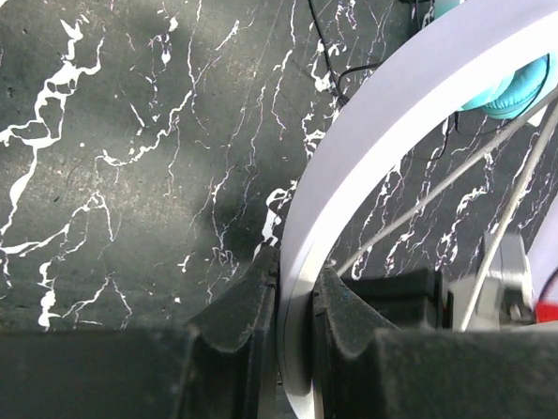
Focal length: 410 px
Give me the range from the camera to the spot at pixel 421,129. 3 inches.
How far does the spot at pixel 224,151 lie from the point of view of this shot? 13 inches.
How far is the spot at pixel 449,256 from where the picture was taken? 22 inches.
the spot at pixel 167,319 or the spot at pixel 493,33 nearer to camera The spot at pixel 493,33.
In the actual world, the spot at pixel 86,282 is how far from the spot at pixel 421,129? 12 inches.
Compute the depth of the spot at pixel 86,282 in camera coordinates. 12 inches.
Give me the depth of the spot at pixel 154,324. 14 inches.
